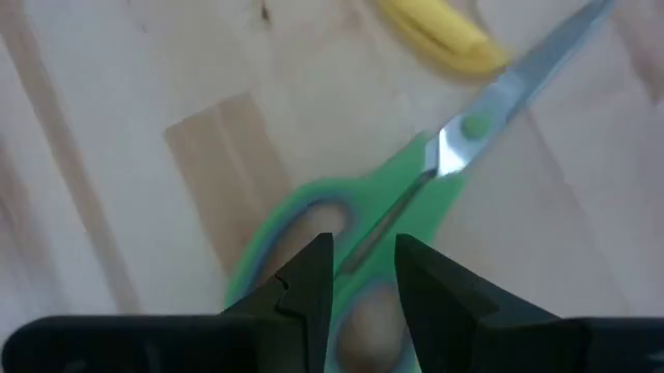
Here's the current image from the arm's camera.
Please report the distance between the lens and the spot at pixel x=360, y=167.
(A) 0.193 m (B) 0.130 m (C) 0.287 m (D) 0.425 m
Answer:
B
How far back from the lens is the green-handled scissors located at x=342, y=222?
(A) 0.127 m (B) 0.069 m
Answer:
A
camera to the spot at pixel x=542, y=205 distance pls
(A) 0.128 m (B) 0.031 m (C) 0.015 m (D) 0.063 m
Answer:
A
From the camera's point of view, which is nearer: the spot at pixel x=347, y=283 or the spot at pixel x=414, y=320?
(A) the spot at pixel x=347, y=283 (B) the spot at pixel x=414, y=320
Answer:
B
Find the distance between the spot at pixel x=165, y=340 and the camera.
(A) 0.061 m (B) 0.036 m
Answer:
B
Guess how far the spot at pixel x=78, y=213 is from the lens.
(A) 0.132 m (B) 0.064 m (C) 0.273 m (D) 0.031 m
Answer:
A
